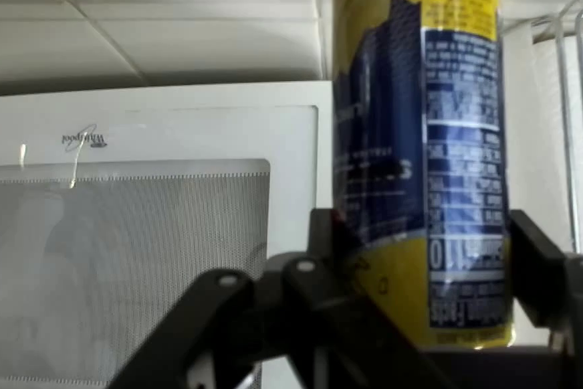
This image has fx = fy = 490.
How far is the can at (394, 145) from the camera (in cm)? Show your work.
Real size: about 5.0 cm
Edge pixels: (334, 148), (503, 141)
Size in the image = sqrt((503 - 334)^2 + (148 - 141)^2) = 169 px
Depth = focal length * real size / size in the image = 490 * 5.0 / 169 = 14.5 cm
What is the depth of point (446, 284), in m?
0.130
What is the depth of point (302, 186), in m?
0.354
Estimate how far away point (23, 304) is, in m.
0.385
